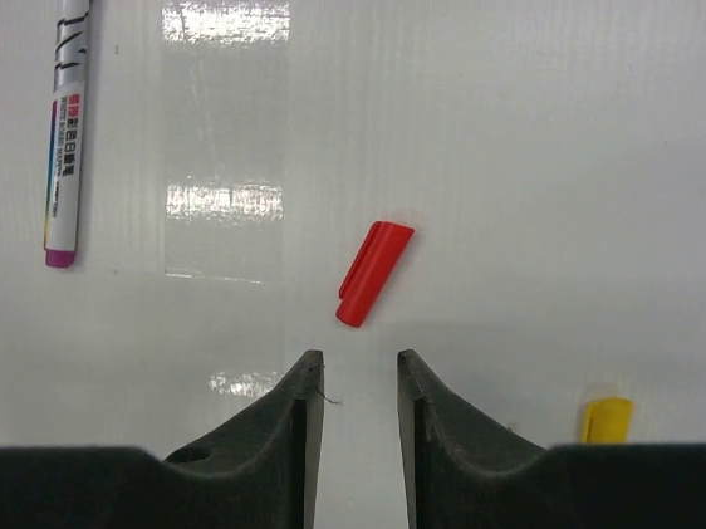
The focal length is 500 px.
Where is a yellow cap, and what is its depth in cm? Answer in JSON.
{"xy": [608, 415], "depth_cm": 17.6}
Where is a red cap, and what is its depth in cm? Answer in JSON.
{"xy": [387, 239], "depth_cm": 17.3}
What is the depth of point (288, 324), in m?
0.193
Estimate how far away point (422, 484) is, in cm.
8.4
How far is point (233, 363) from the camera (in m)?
0.199
